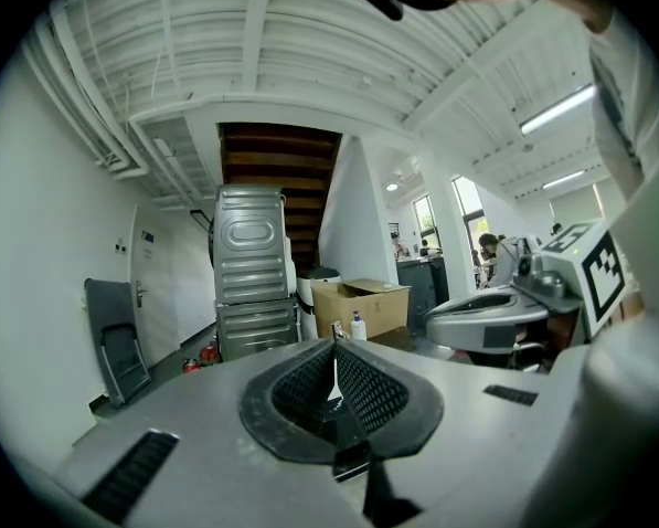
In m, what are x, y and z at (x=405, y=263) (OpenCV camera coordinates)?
(0.713, -0.004, 1.482)

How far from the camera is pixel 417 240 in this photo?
590.8 centimetres

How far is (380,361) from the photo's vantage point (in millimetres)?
75

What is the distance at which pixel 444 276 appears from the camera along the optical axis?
1.681 meters

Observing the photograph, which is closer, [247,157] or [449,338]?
[449,338]

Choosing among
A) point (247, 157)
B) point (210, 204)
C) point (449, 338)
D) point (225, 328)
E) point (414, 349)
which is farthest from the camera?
point (210, 204)

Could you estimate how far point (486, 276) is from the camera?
1661mm

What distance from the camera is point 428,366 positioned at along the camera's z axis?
0.208ft

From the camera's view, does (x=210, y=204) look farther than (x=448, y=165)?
Yes

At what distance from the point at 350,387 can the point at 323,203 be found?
2193 mm

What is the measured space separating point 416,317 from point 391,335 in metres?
0.687

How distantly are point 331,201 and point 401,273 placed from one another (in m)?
1.298

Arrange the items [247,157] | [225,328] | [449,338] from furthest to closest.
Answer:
[247,157], [225,328], [449,338]

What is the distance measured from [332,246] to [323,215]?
469mm

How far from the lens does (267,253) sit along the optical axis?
1051mm

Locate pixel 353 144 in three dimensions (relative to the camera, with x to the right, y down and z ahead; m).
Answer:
(0.256, -1.275, 1.532)

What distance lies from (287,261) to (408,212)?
6202mm

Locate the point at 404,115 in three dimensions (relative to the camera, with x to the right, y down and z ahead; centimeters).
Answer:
(82.1, -163.1, 136.3)

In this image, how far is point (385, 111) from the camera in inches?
51.08

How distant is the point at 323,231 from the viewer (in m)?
2.494

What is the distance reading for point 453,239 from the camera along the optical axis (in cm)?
146.7

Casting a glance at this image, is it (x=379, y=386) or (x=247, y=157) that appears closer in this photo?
(x=379, y=386)

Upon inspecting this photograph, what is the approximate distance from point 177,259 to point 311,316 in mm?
2605
